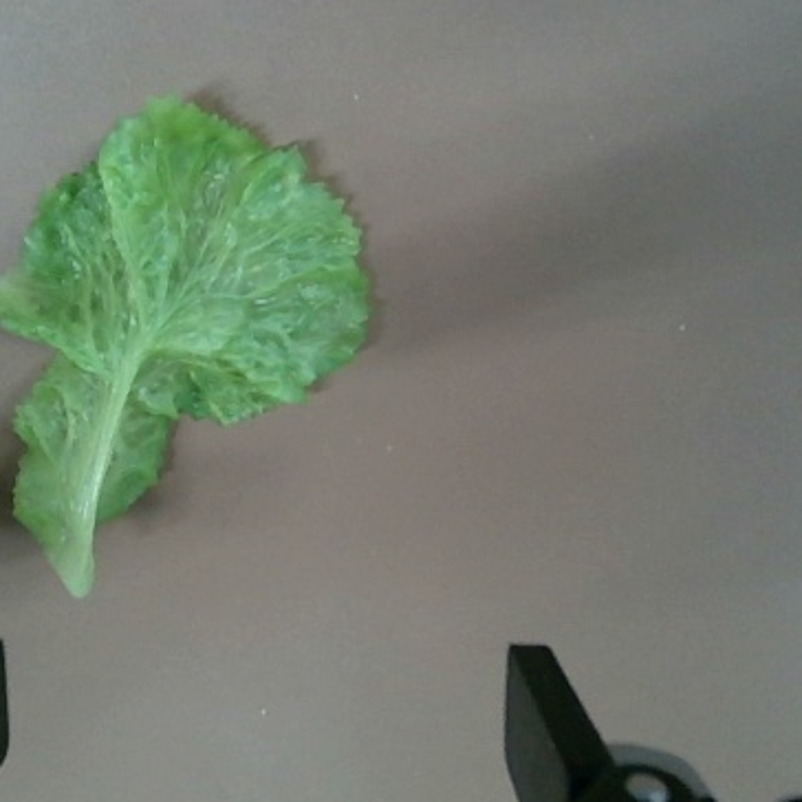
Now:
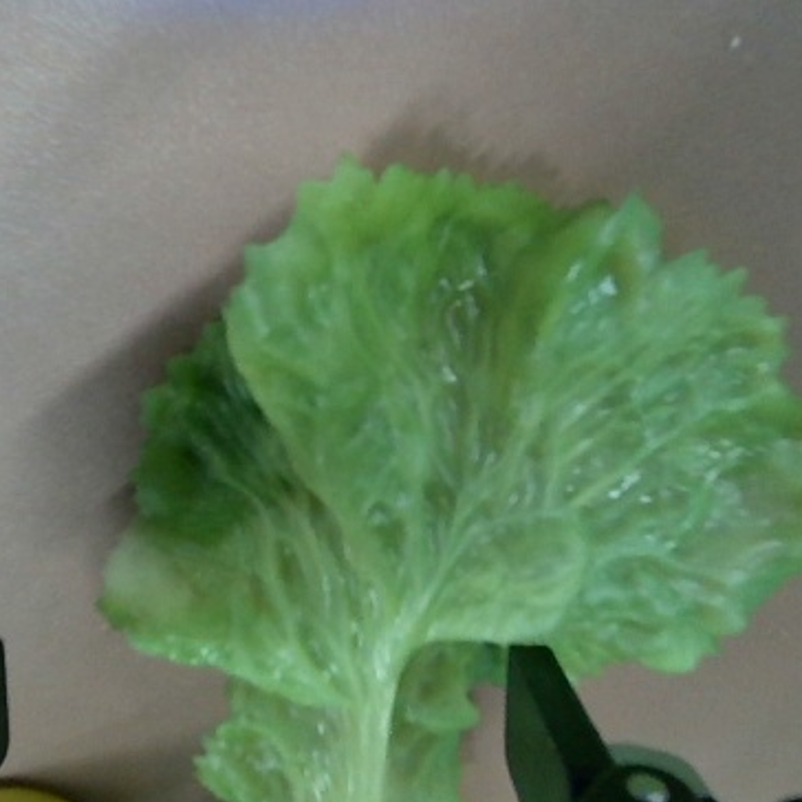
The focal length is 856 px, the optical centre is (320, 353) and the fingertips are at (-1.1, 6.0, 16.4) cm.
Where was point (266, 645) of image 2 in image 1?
[75, 334]
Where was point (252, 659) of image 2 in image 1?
[65, 339]
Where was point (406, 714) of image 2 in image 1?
[138, 395]
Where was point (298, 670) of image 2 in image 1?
[88, 350]
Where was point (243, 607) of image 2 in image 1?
[66, 317]
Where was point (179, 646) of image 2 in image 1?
[27, 326]
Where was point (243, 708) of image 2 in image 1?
[52, 375]
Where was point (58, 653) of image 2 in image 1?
out of view
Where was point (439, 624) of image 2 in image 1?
[164, 341]
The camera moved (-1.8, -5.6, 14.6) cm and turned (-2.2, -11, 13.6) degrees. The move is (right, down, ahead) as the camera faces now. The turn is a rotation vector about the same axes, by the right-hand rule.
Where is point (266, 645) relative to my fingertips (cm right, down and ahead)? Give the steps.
In image 1: (75, 334)
Lens distortion: small
Corrected for the turn = (75, 334) rotated by (2.2, 11, -13.6) degrees = (242, 340)
Shift in y = 340 - 645 = -305 px
Pixels from centre = 340 - 353 = -13 px
Depth = (focal length × move down - pixels from centre × move ahead) / shift = (856 × (-5.6) - (-13) × 14.6) / (-305) = (-4793.6 - (-189.8)) / (-305) = -4603.8 / (-305) = 15.1 cm
Right of the camera = (x - centre x) × depth / focal length = (266 - 320) × 15.1 / 856 = -1.0 cm
Down from the camera = (y - centre y) × depth / focal length = (645 - 353) × 15.1 / 856 = 5.2 cm
From the fingertips = (right, down, depth) - fingertips = (-1.0, 5.2, 15.1) - (-1.1, 6.0, 16.4) = (0.1, -0.8, -1.3) cm
Is that point where the fingertips would close? yes
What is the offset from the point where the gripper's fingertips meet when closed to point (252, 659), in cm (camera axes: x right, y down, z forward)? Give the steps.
In image 1: (65, 339)
Lens distortion: small
Corrected for the turn = (65, 339) rotated by (2.2, 11, -13.6) degrees = (235, 347)
Shift in y = 347 - 659 = -312 px
Pixels from centre = 347 - 353 = -6 px
Depth = (focal length × move down - pixels from centre × move ahead) / shift = (856 × (-5.6) - (-6) × 14.6) / (-312) = (-4793.6 - (-87.6)) / (-312) = -4706 / (-312) = 15.1 cm
Right of the camera = (x - centre x) × depth / focal length = (252 - 320) × 15.1 / 856 = -1.2 cm
Down from the camera = (y - centre y) × depth / focal length = (659 - 353) × 15.1 / 856 = 5.4 cm
From the fingertips = (right, down, depth) - fingertips = (-1.2, 5.4, 15.1) - (-1.1, 6.0, 16.4) = (-0.1, -0.6, -1.3) cm
Is that point where the fingertips would close? yes
